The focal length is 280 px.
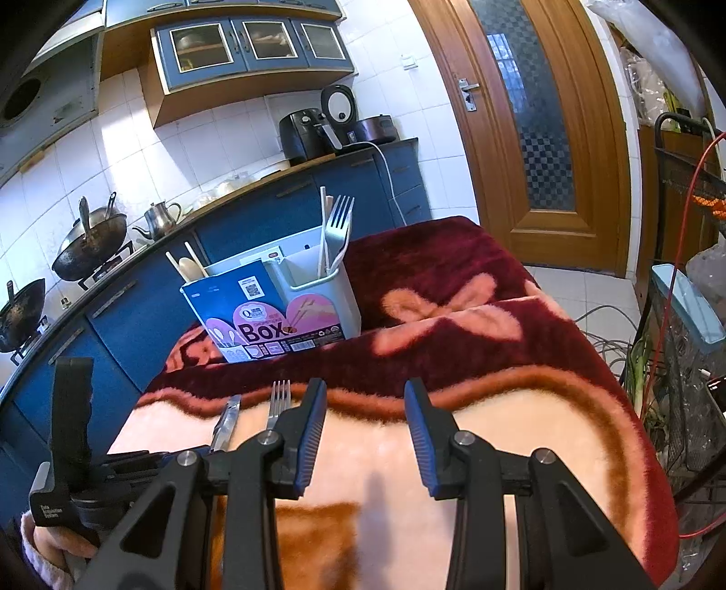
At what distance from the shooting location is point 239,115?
1.034 m

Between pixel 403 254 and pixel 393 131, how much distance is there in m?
1.201

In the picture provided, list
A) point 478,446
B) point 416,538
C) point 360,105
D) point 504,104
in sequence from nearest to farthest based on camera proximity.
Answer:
1. point 478,446
2. point 416,538
3. point 504,104
4. point 360,105

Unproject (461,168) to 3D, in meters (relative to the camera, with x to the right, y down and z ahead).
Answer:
(0.513, -0.772, 1.258)

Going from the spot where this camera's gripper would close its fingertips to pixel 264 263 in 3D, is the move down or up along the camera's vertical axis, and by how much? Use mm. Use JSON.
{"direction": "up", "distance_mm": 84}

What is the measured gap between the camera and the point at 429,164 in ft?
4.432

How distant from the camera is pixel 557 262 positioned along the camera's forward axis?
46.73 inches

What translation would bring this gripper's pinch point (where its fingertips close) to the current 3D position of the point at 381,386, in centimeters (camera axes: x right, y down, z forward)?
(1.4, 2.1, 9.2)

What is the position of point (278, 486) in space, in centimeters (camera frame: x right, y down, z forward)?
(-2.4, 4.8, 6.5)

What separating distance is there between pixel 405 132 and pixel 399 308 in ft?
4.611

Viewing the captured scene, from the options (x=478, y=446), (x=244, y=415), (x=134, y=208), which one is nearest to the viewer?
(x=478, y=446)

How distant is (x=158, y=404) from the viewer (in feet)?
0.966

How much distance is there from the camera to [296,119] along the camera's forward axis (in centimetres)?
98.4

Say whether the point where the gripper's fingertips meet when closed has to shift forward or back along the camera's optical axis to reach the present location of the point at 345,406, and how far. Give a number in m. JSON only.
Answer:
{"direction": "forward", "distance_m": 0.085}

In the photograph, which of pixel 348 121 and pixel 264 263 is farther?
pixel 348 121

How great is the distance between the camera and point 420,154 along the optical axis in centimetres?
133.6

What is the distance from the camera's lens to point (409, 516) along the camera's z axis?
126 millimetres

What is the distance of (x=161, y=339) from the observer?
592mm

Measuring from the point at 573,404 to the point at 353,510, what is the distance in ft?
0.521

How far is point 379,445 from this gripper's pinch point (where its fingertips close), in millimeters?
71

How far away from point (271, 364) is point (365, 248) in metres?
0.299

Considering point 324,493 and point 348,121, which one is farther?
point 348,121

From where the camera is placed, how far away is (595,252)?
39.69 inches

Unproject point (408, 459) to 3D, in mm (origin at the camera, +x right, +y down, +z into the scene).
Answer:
(29, 92, 159)

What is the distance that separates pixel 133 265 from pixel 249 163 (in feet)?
2.968

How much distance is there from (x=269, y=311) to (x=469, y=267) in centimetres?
24.2

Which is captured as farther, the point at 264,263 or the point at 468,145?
the point at 468,145
